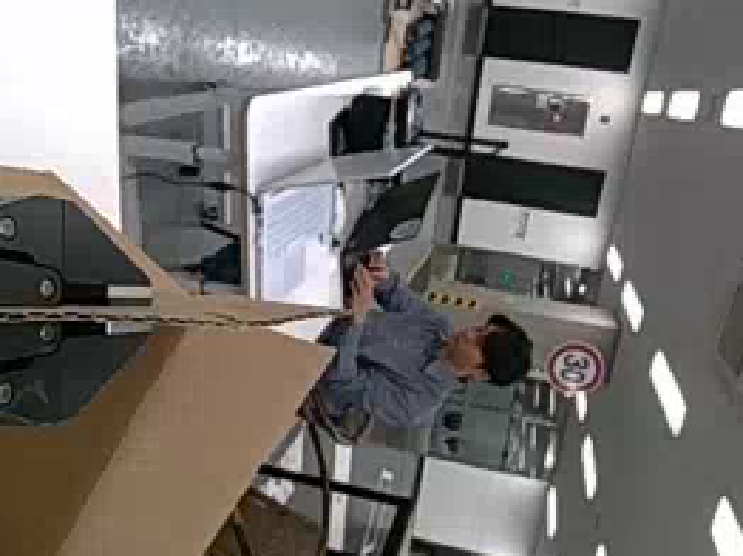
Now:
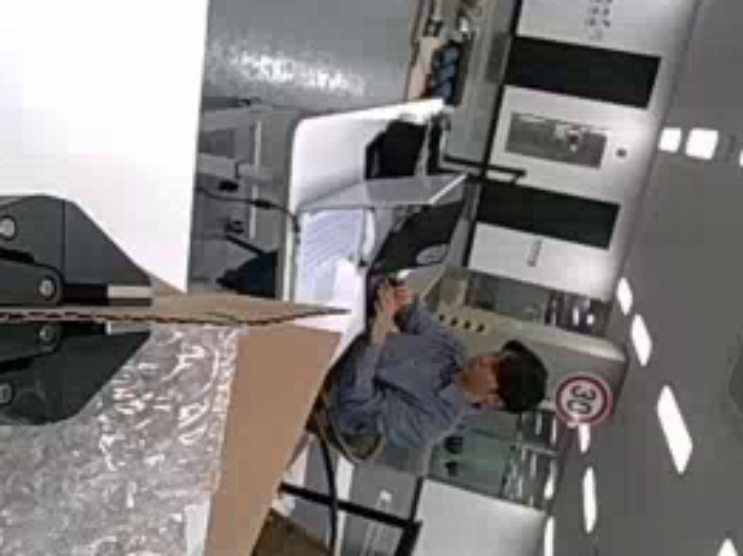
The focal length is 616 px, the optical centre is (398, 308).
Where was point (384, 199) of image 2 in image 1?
[352, 176]
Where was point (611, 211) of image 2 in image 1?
[596, 179]
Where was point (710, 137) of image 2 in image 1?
[692, 98]
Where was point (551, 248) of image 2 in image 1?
[539, 219]
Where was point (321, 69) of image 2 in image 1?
[290, 49]
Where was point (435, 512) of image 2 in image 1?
[438, 487]
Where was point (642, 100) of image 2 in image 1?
[622, 65]
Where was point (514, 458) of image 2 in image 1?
[514, 430]
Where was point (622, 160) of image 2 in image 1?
[606, 126]
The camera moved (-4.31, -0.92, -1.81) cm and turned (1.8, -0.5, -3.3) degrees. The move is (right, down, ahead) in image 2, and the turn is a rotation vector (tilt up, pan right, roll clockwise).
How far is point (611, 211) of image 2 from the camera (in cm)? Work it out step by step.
Match in image 1: (596, 179)
Lens distortion: small
Without the rotation = (596, 179) rotated by (-1.8, 0.5, 3.3) degrees = (607, 210)
Parallax in x = 607 - 611 = -4 px, too small to triangulate
Estimated depth ≈ 936.8 cm
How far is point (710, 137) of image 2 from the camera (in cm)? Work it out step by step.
Match in image 1: (692, 98)
Lens distortion: small
Without the rotation = (692, 98) rotated by (-1.8, 0.5, 3.3) degrees = (707, 136)
Parallax in x = 707 - 710 = -3 px, too small to triangulate
Estimated depth ≈ 633.7 cm
